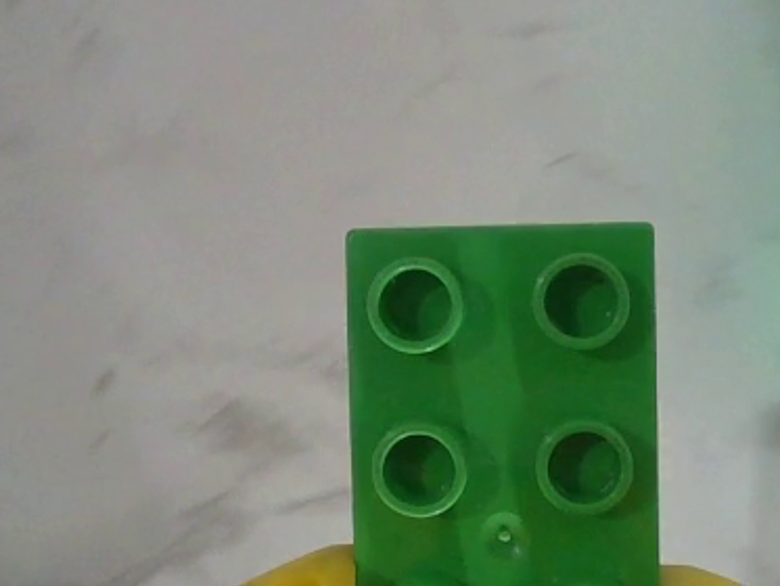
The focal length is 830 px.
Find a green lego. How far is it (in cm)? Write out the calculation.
Position in the image: (498, 342)
Endpoints: (354, 510), (655, 505)
Apparent size = √((655 - 354)² + (510 - 505)²) = 301 px
Actual size ≈ 3.0 cm
Depth = focal length × actual size / apparent size = 830 × 3.0 / 301 = 8.3 cm
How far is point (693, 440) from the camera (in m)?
0.210
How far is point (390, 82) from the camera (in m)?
0.236
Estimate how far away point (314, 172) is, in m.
0.235
